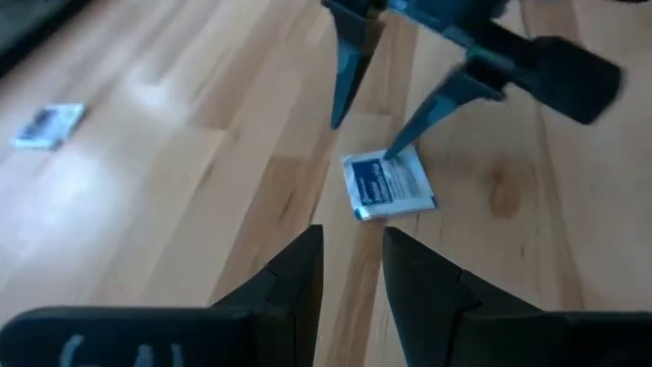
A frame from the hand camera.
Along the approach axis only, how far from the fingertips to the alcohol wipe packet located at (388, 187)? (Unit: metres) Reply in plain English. The approach-axis offset between the TCP and the alcohol wipe packet located at (388, 187) is 0.100 meters.
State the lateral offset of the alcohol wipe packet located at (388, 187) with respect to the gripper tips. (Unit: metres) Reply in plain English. The arm's lateral step to align the jaws with the alcohol wipe packet located at (388, 187) is 0.028 meters right.
